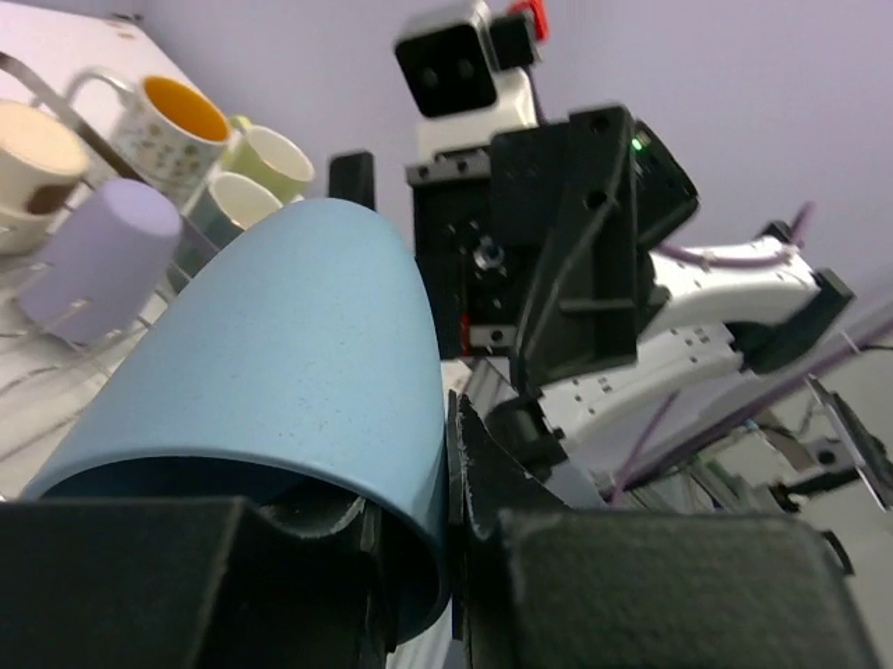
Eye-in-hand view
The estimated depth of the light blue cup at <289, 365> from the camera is 9.8 centimetres.
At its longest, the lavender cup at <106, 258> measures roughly 12.0 centimetres.
